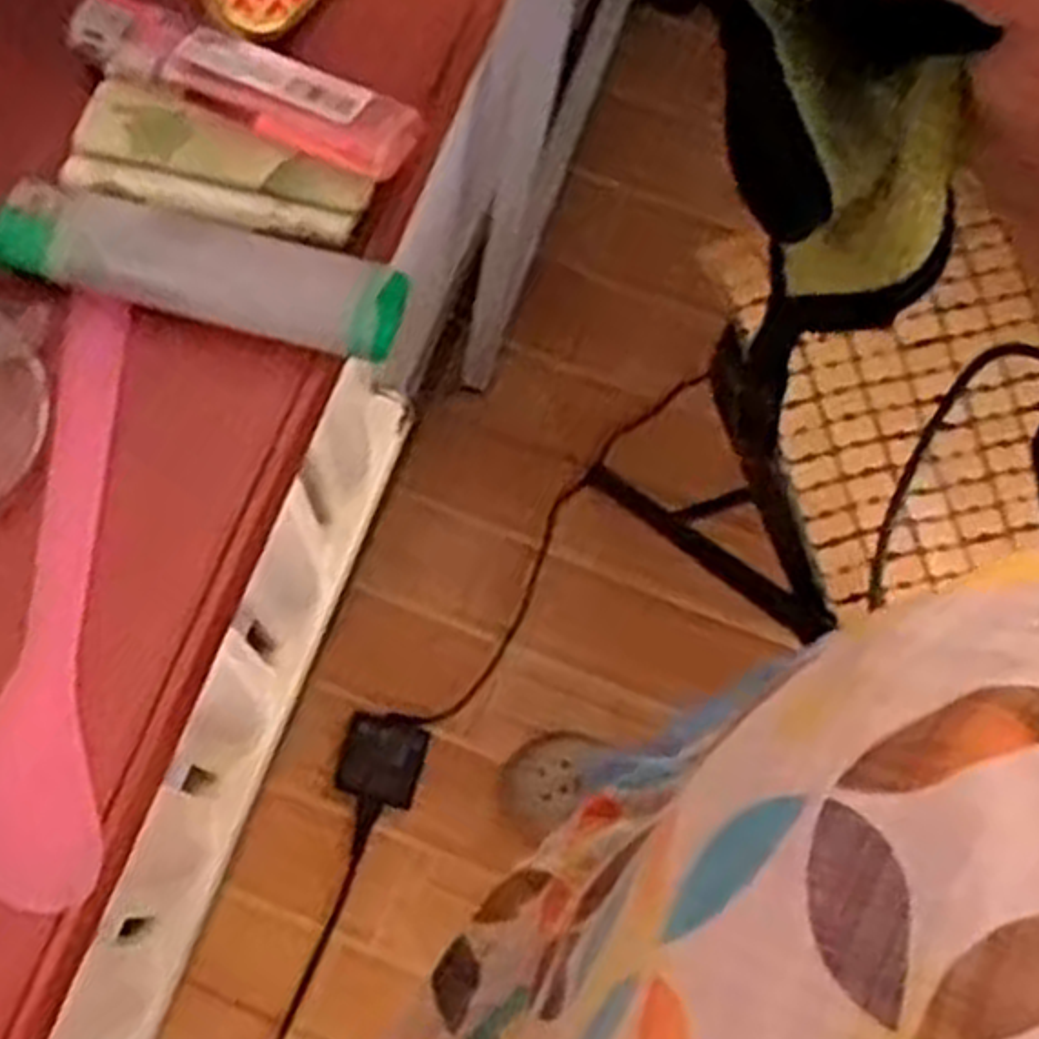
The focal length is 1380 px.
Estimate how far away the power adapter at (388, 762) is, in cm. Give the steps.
Endpoints: (395, 711), (364, 806)
True size ≈ 9.6 cm
Size in pixels = √((395 − 364)² + (806 − 711)²) = 100 px
Depth = focal length × true size ÷ size in pixels = 1380 × 9.6 ÷ 100 = 132.5 cm
